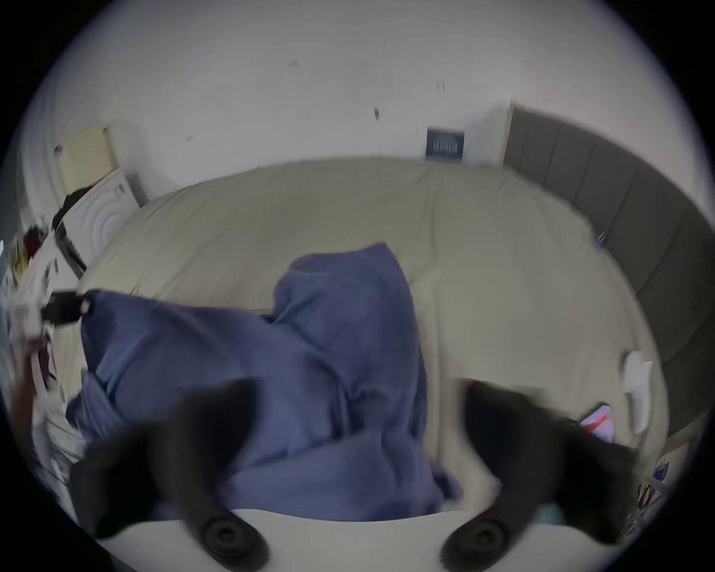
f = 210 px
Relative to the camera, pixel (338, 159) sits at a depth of 0.731 metres.
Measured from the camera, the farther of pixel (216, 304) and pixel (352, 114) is pixel (352, 114).
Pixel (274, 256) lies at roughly 0.320 metres from the camera.
